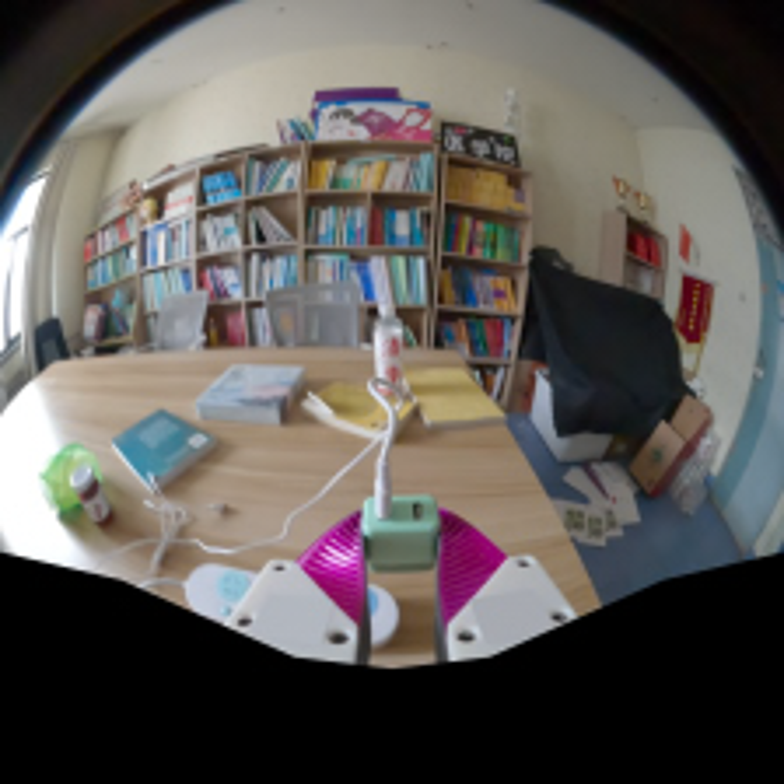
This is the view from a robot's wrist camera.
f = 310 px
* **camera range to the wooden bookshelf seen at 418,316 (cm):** 194.8
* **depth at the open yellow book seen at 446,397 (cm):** 69.2
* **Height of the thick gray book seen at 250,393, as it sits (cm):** 4.8
